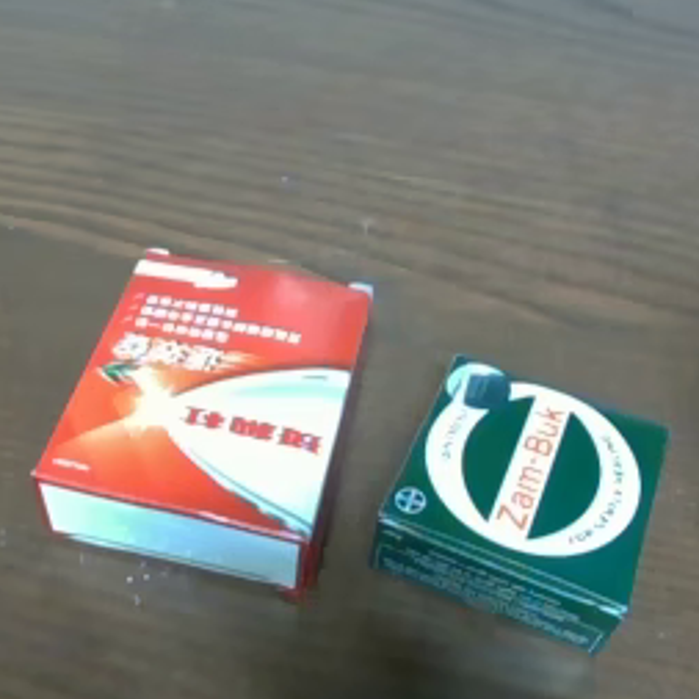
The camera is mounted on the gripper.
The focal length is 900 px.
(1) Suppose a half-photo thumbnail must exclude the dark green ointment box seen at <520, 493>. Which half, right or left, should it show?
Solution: left
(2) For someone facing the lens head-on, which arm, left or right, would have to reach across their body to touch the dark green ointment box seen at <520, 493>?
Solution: right
